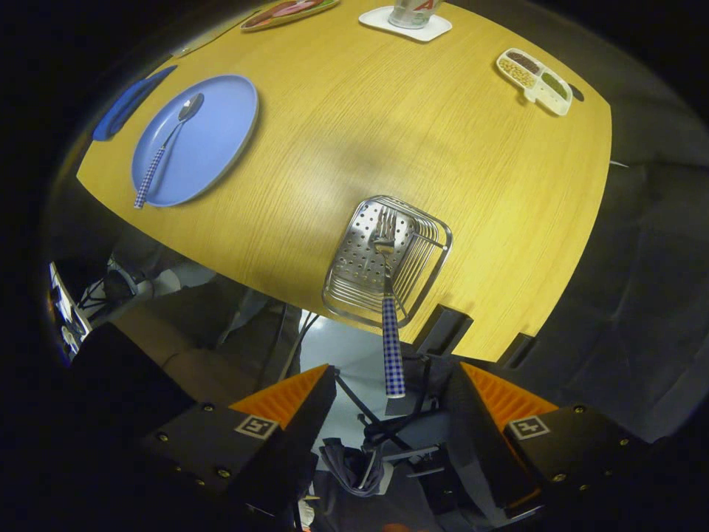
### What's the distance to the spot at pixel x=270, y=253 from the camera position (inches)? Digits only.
10.6

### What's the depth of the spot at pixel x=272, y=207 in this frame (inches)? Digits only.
10.0

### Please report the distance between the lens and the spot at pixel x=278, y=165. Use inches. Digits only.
9.5

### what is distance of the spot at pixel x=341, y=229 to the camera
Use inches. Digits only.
10.3

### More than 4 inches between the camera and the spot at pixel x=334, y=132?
Yes.

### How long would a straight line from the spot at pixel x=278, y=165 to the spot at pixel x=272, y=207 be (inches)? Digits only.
2.2

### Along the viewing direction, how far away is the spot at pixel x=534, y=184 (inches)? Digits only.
9.4

